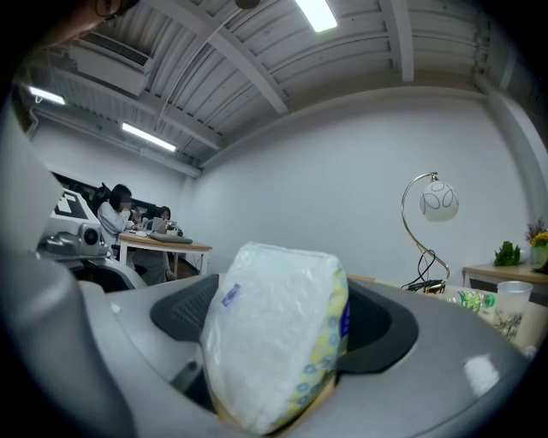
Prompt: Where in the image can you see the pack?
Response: (275, 334)

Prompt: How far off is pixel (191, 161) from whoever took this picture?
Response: I'd say 3.17 m.

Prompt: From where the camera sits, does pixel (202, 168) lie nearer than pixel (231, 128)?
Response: No.

